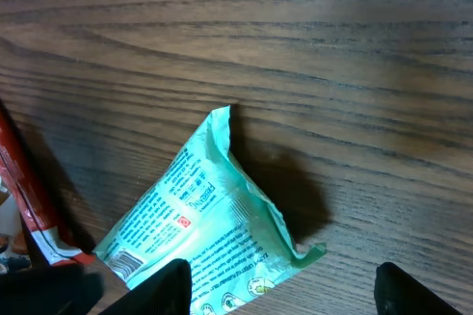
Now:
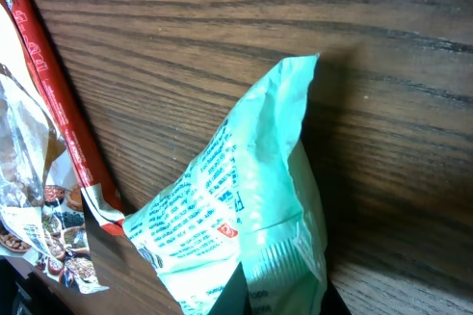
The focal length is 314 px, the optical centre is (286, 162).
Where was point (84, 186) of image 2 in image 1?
[40, 230]
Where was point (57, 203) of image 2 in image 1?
[0, 250]
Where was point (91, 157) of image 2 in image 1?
[47, 204]
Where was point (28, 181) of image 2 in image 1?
out of view
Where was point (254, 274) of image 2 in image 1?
moved
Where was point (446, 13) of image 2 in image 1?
[307, 120]
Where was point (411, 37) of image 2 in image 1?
[293, 129]
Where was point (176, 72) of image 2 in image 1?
[140, 139]
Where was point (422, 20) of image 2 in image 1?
[297, 122]
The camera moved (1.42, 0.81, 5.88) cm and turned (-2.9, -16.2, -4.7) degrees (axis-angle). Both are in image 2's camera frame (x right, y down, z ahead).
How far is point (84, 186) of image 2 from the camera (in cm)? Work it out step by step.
In image 1: (40, 230)
Lens distortion: small
With the camera's turn undone = (40, 230) rotated by (2.9, 16.2, 4.7) degrees = (158, 191)
Disparity in x = 158 − 84 = 74 px
Pixels from centre = 158 − 286 = -128 px
Depth = (focal length × move right − pixels from centre × move ahead) ÷ disparity = (314 × 1.42 − (-128) × 5.88) ÷ 74 = (445.88 − (-752.64)) ÷ 74 = 1198.52 ÷ 74 = 16.2 cm
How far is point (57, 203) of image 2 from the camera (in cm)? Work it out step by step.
In image 1: (0, 250)
Lens distortion: small
With the camera's turn undone = (0, 250) rotated by (2.9, 16.2, 4.7) degrees = (130, 203)
Disparity in x = 130 − 57 = 73 px
Pixels from centre = 130 − 286 = -156 px
Depth = (focal length × move right − pixels from centre × move ahead) ÷ disparity = (314 × 1.42 − (-156) × 5.88) ÷ 73 = (445.88 − (-917.28)) ÷ 73 = 1363.16 ÷ 73 = 18.7 cm
